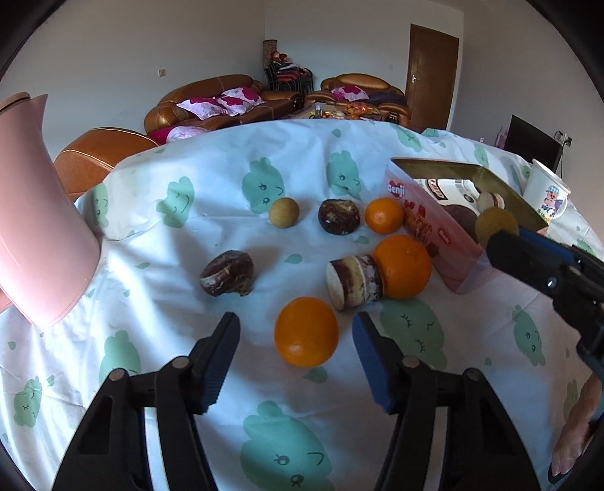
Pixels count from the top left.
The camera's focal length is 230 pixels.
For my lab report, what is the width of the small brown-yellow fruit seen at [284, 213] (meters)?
0.027
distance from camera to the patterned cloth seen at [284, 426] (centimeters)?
9.7
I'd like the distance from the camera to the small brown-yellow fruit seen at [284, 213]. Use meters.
0.200
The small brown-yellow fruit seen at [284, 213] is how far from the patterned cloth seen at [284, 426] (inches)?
6.4
